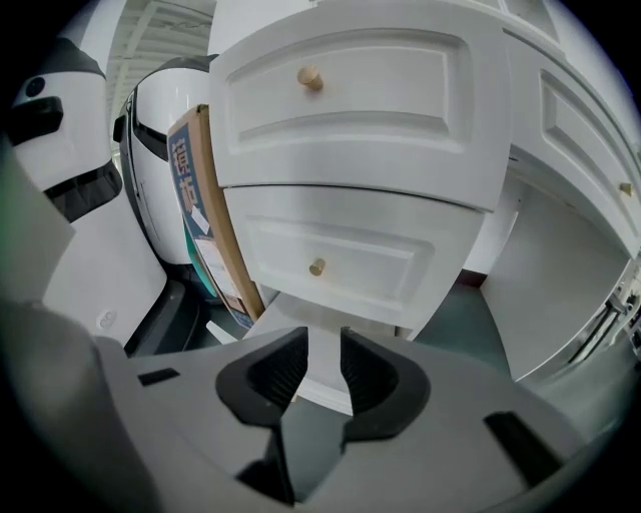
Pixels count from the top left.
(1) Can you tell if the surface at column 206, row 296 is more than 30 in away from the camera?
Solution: No
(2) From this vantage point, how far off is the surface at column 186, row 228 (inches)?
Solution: ~13.8 in
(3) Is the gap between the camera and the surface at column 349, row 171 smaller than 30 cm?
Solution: Yes
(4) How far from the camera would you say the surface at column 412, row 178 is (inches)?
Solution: ~4.8 in
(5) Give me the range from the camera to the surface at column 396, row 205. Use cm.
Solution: ~14.8 cm
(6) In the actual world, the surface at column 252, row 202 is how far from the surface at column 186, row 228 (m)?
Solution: ~0.315 m
